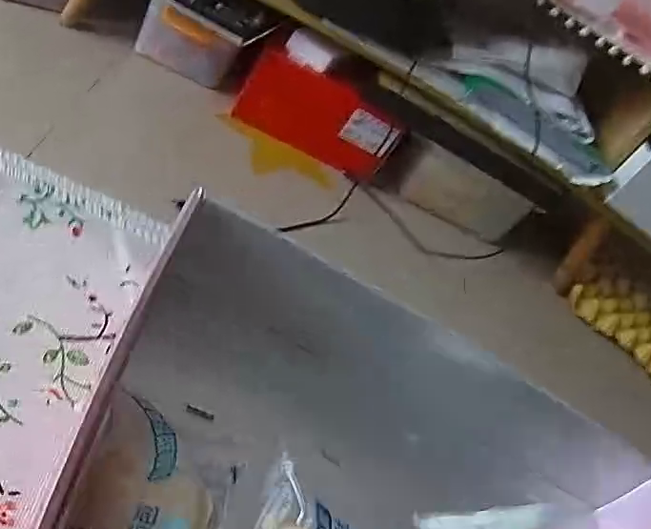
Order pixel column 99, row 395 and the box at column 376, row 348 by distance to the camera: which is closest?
pixel column 99, row 395
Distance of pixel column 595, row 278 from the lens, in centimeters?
118.3
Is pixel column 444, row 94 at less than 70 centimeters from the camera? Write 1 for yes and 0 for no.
0
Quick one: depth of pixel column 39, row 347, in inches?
8.7
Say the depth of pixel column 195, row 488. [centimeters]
19.2
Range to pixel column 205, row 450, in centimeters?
20.6
